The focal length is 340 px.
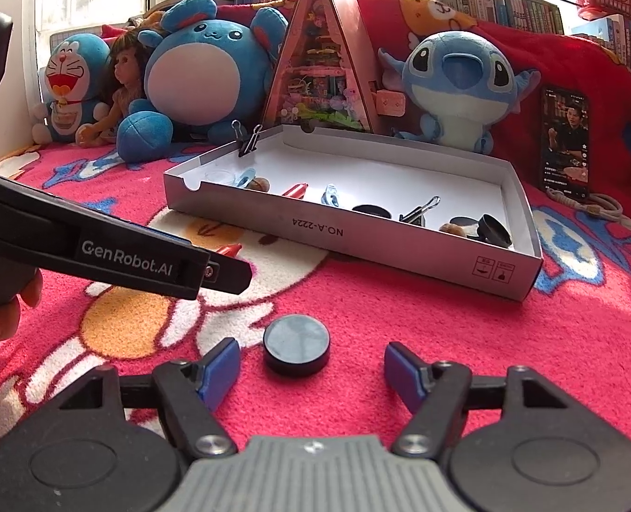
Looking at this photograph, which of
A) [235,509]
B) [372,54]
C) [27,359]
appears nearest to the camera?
[235,509]

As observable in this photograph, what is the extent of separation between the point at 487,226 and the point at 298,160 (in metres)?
0.239

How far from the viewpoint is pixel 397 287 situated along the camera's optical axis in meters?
0.212

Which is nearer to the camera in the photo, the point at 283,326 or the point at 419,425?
the point at 419,425

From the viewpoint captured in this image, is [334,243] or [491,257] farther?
[334,243]

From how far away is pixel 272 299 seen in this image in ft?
0.660

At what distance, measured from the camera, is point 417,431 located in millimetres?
60

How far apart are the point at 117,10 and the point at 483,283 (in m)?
1.878

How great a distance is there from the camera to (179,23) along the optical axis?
0.410 m

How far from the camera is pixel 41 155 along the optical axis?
0.503 m

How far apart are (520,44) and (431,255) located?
0.417 meters

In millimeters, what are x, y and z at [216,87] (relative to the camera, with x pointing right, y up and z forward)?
(-137, 235, 429)

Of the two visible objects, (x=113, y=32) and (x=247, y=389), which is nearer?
(x=247, y=389)

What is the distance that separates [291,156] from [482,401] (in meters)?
0.374

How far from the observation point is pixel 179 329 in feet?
0.576

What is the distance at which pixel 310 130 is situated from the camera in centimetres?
44.3

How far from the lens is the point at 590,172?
1.185 ft

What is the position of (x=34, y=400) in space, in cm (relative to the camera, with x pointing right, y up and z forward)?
(-14.4, -7.3, 12.2)

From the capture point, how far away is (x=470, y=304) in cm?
19.9

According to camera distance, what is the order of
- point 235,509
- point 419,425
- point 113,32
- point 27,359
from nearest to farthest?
point 235,509 → point 419,425 → point 27,359 → point 113,32

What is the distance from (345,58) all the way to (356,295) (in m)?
0.318

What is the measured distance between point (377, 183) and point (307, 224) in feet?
0.461

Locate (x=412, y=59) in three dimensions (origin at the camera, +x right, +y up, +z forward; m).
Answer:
(0.120, 0.244, 0.369)
